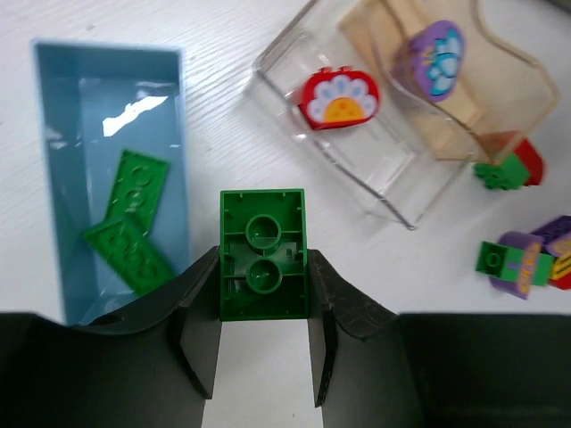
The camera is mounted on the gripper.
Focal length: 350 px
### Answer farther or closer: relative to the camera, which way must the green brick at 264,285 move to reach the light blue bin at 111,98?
farther

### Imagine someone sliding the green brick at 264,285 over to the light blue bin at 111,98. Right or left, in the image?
left

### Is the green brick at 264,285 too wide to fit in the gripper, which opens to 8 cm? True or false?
False.

